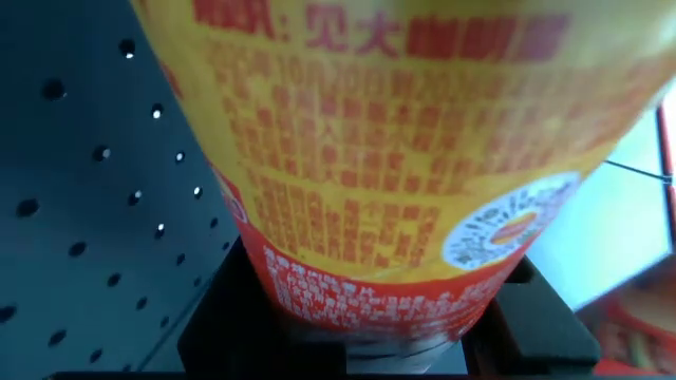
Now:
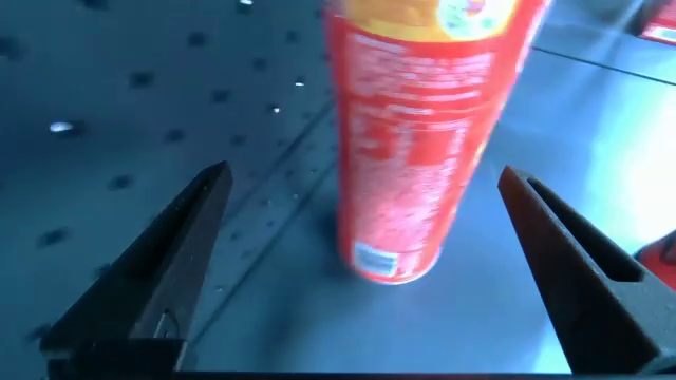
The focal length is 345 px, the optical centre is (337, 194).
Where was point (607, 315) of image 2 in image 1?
on the gripper
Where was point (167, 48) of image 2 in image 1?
[102, 214]
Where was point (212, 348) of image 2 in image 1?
out of view
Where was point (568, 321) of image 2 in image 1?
on the gripper
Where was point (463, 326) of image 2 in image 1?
out of view
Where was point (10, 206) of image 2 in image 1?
out of view
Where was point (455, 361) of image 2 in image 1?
out of view
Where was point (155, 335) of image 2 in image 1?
on the gripper
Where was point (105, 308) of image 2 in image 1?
on the gripper
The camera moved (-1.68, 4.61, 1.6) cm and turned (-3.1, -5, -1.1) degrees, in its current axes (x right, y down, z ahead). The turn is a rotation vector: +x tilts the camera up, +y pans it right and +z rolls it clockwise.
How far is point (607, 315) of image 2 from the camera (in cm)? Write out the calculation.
In image 1: it moves with the camera, so can't triangulate
Depth by eye ≈ 7.4 cm
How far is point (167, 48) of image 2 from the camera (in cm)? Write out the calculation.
In image 1: (102, 214)
Lens distortion: small
With the camera's turn undone = (102, 214) rotated by (3.1, 5, 1.1) degrees = (144, 191)
Shift in y = 191 - 48 = 143 px
Pixels from centre = 191 - 194 = -3 px
Depth = (focal length · move down - pixels from centre · move ahead) / shift = (345 · 4.61 - (-3) · 1.6) / 143 = (1590.45 - (-4.8)) / 143 = 1595.25 / 143 = 11.2 cm
